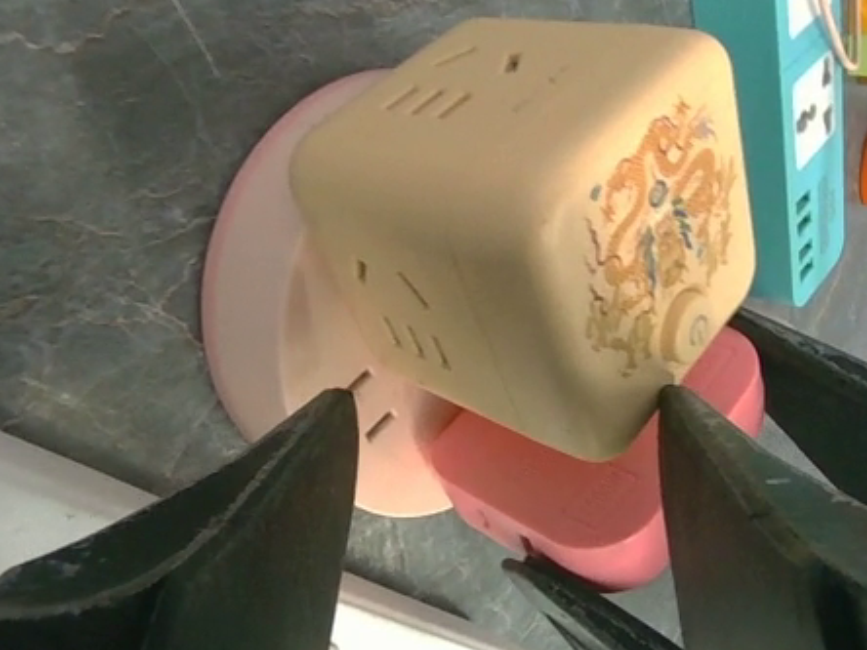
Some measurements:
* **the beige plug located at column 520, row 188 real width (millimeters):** 77
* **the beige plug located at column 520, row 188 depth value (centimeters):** 11.1
